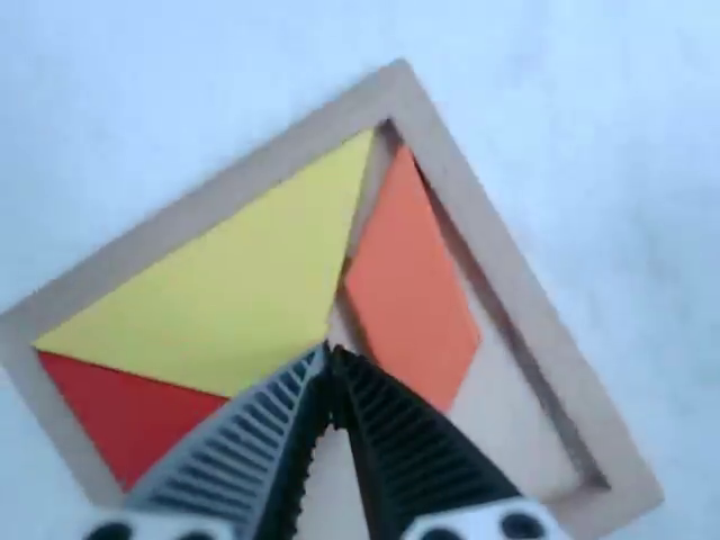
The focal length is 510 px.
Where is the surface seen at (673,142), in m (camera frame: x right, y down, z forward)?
(0.071, -0.029, 0.116)

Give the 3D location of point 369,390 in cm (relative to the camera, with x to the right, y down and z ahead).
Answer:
(0.2, 2.5, 10.5)

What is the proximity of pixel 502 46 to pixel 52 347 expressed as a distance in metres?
0.130

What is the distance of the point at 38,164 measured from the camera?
125 millimetres

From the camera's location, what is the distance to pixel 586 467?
0.124 metres

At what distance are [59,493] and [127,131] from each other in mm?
95

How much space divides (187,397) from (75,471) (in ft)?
0.125

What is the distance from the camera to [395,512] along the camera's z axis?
0.258ft

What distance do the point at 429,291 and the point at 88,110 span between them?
3.66 inches

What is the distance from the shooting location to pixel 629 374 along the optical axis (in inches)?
4.77

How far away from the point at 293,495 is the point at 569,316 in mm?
74

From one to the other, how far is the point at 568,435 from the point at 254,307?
0.269ft

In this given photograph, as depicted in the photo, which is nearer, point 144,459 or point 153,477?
point 153,477

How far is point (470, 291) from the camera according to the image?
0.397 ft

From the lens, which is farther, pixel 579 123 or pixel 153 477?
pixel 579 123

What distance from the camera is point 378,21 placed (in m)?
0.117

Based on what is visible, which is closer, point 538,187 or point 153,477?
point 153,477

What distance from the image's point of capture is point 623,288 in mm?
120

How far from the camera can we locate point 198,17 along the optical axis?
0.120 m

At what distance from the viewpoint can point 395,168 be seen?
0.391 ft

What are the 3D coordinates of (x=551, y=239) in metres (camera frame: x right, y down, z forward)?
(0.045, -0.008, 0.119)
